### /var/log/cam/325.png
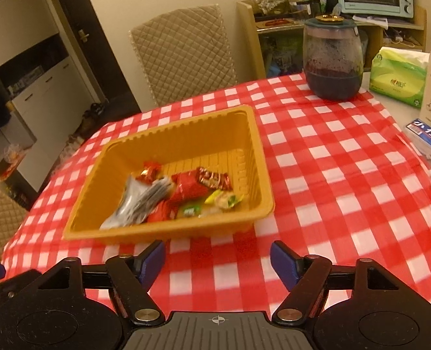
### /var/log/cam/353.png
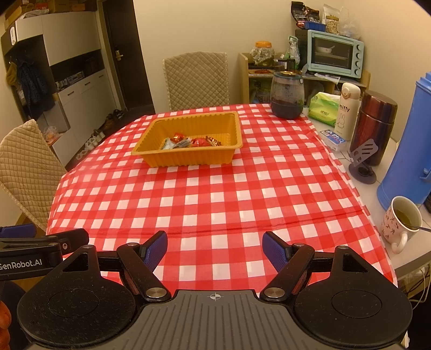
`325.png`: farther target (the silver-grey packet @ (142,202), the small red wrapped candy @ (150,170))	The small red wrapped candy
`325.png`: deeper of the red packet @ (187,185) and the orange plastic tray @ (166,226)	The red packet
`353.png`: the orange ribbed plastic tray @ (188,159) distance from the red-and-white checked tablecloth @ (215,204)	5.8 in
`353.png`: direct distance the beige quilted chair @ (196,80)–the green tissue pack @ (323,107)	35.6 in
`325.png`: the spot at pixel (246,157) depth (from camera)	14.5 in
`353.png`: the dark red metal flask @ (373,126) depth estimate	15.6 in
